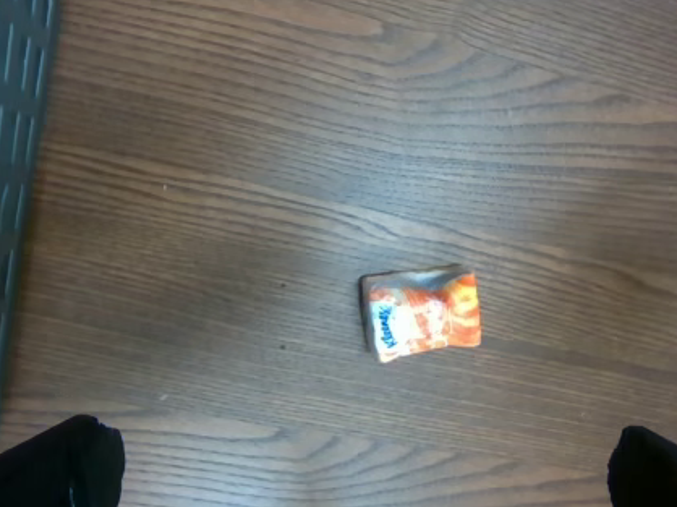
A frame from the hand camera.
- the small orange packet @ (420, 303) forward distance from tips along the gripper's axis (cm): 22.4
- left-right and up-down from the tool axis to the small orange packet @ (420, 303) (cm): right by 3.8, down by 10.2
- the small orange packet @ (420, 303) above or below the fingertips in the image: above
